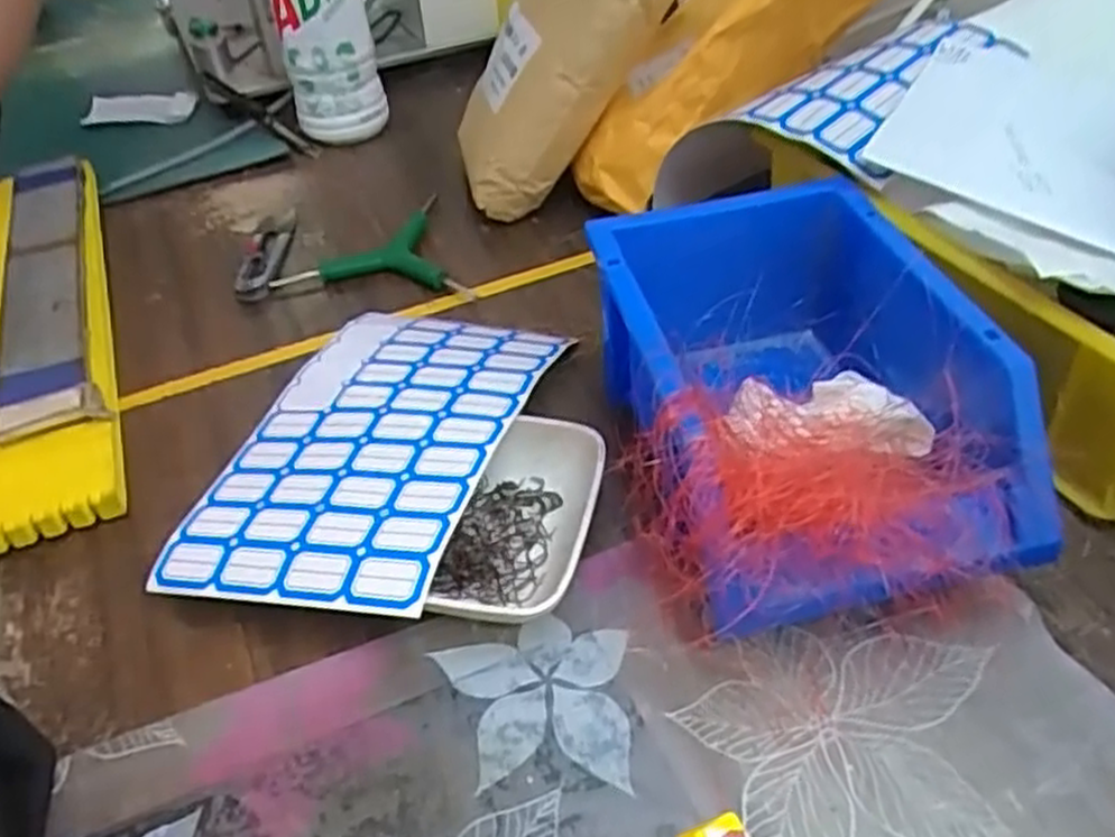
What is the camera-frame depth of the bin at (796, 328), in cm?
34.1
